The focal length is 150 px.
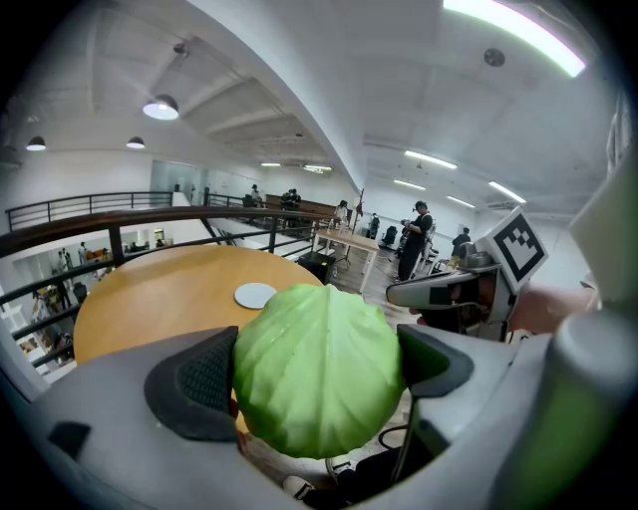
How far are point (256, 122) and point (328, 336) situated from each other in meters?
5.969

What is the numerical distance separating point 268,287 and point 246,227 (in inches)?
197.06

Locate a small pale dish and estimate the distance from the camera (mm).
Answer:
(254, 295), 516 mm

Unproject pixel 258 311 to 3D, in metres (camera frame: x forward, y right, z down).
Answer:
(0.458, -0.199, 0.185)

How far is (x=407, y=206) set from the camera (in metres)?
6.020

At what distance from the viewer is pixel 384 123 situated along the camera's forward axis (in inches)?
113.27

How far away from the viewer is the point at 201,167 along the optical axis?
471.8 centimetres

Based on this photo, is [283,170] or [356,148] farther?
[283,170]

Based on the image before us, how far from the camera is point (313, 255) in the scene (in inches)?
81.46

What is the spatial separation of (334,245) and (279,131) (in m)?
4.437

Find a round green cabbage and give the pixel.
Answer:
(320, 369)

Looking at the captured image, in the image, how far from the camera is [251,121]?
3601 millimetres

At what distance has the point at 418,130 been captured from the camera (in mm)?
2681

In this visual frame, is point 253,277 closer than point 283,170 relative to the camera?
Yes

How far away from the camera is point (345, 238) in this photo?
2.326 metres

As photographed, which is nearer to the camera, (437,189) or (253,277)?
(253,277)

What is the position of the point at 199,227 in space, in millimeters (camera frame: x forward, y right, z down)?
(3465, -3269, -756)

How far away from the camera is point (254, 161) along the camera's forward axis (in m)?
6.606

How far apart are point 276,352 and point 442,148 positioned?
5.315 m
